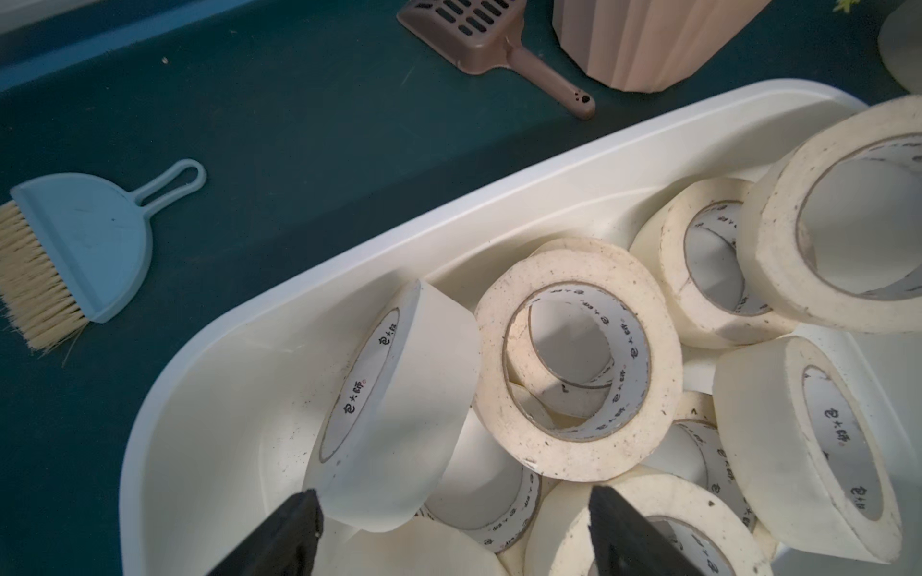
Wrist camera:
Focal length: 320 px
Pick whichever of the top roll seen at 805,164 and the ribbed tan flower pot seen at 638,44 is closer to the fingertips.
The top roll.
How far is the blue dustpan brush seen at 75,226 from where the picture was taken?
23.6 cm.
What lateral offset separates the blue dustpan brush from the gripper's fingertips?
Left: 28.0 cm.
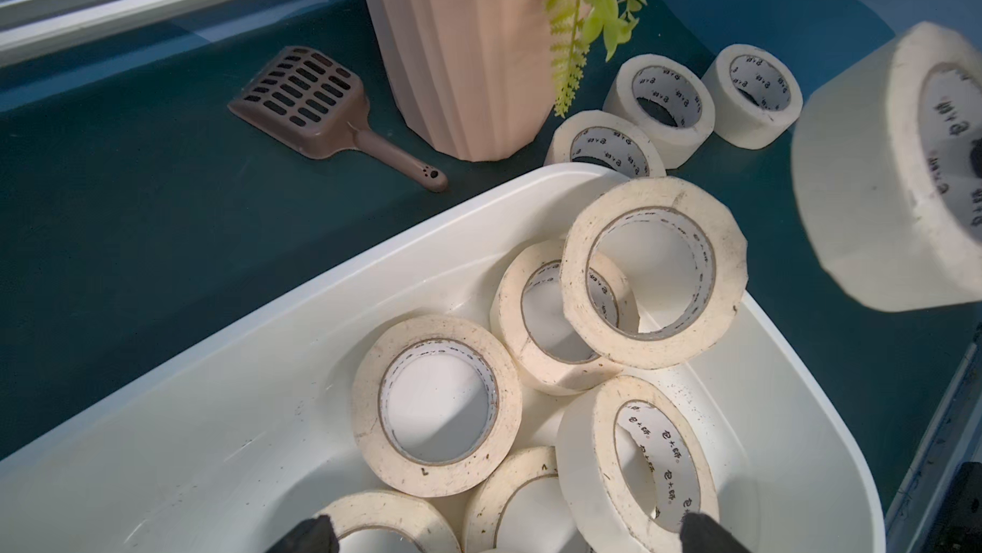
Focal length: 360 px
Pick whichever of the ribbed tan flower pot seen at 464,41 and the brown scoop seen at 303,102 is closer to the fingertips.
The ribbed tan flower pot.
